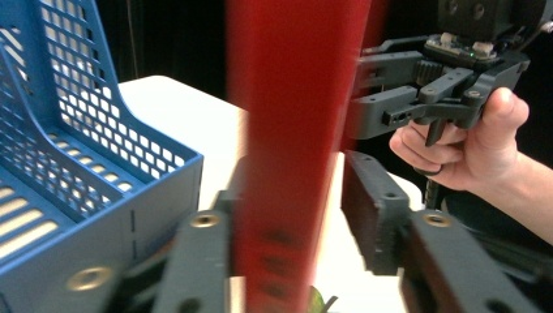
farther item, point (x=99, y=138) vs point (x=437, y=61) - Point (x=99, y=138).
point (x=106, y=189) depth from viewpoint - 224 mm.
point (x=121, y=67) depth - 1451 mm.
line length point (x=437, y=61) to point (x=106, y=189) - 273 mm.
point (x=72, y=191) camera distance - 255 mm.
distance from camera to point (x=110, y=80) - 301 mm.
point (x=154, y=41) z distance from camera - 1484 mm.
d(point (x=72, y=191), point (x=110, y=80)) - 122 mm.
